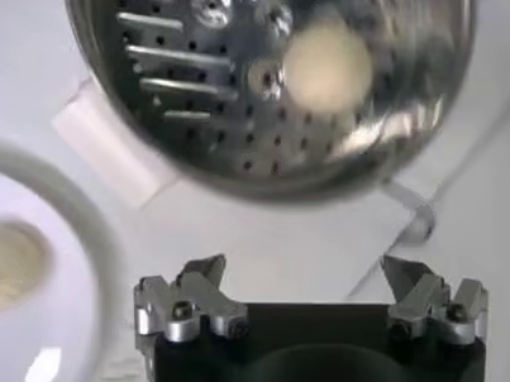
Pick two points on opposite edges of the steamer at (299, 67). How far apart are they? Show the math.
True span ≈ 27.6 cm
Edge pixels: (89, 67), (467, 67)
Span in pixels = 467 - 89 = 378 px
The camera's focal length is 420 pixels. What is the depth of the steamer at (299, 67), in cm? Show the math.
Depth = focal length * true span / span in pixels = 420 * 27.6 / 378 = 30.7 cm
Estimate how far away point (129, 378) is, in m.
0.47
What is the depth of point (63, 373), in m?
0.44
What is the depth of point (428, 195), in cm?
58.4
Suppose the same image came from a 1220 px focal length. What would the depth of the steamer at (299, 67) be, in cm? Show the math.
Depth = focal length * true span / span in pixels = 1220 * 27.6 / 378 = 89.1 cm
